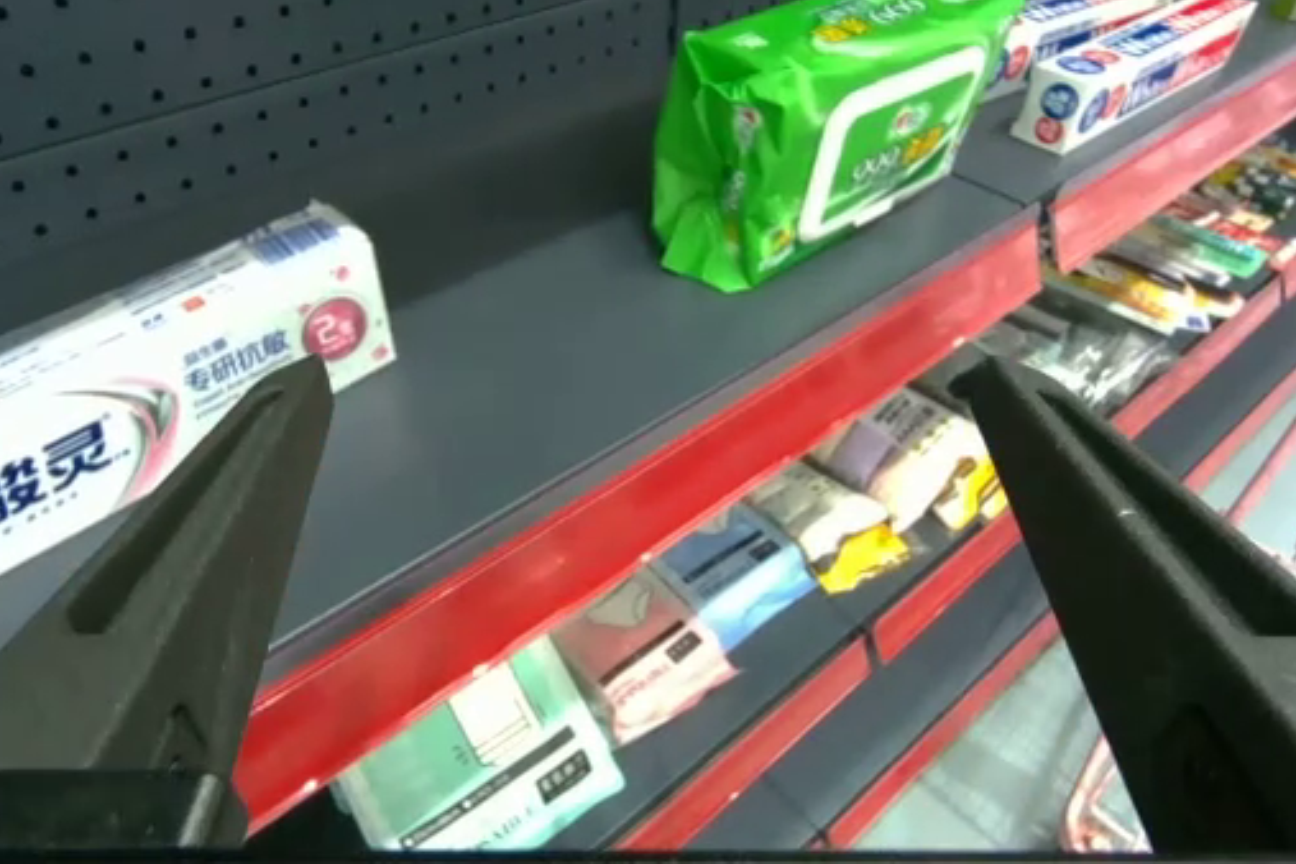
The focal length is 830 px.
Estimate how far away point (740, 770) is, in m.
0.69
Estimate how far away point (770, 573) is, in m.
0.74
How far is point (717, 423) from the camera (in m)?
0.34
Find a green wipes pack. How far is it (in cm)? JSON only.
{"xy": [826, 93], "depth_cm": 33.9}
